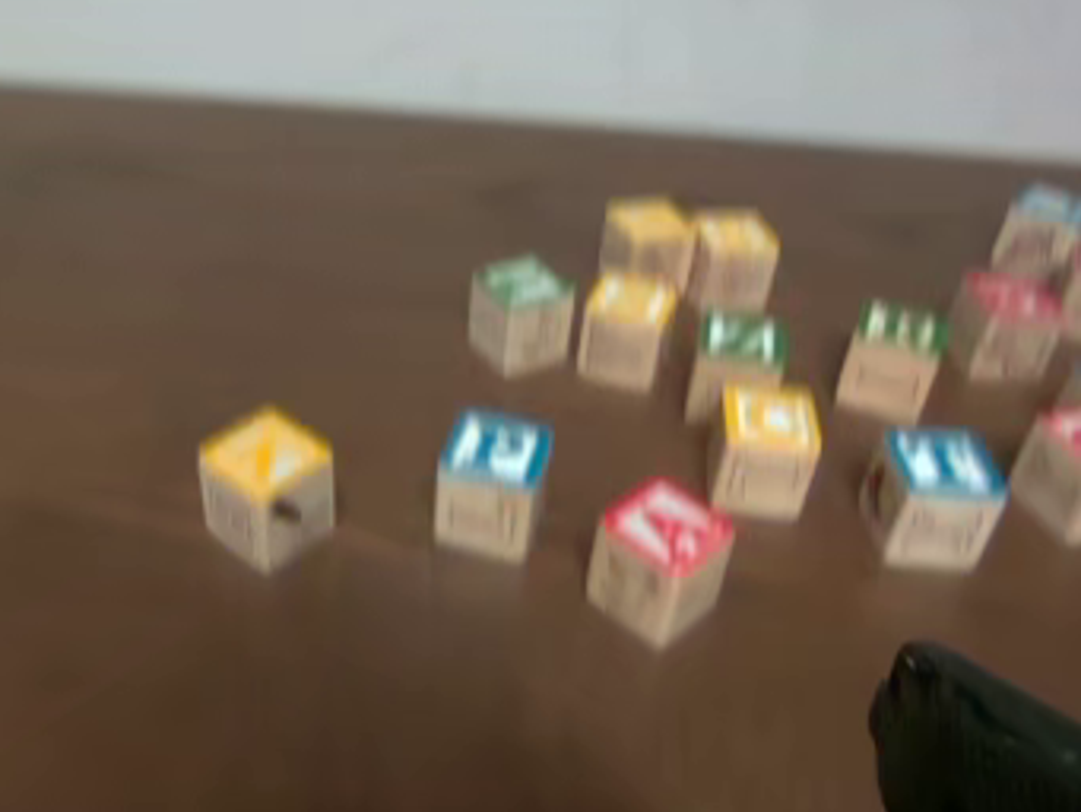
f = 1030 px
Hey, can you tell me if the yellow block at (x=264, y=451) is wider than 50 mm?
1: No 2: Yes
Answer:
1: No
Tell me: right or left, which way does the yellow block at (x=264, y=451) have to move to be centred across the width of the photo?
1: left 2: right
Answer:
2: right
